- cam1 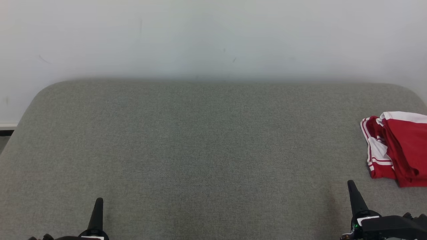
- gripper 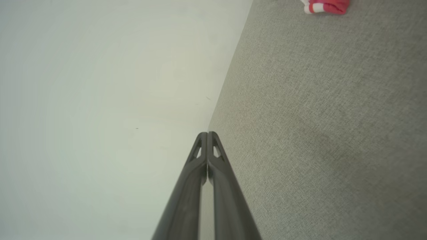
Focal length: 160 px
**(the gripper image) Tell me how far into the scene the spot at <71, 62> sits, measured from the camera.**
18.7in.

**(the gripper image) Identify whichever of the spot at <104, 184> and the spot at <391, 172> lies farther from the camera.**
The spot at <104, 184>.

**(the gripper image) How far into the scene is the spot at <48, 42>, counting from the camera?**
17.0in.

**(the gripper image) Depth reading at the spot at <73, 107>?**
20.9in.

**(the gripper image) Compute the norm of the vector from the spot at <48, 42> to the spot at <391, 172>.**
28.6in.

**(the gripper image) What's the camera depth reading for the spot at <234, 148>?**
12.5in.

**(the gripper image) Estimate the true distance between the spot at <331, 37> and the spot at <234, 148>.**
8.6in.

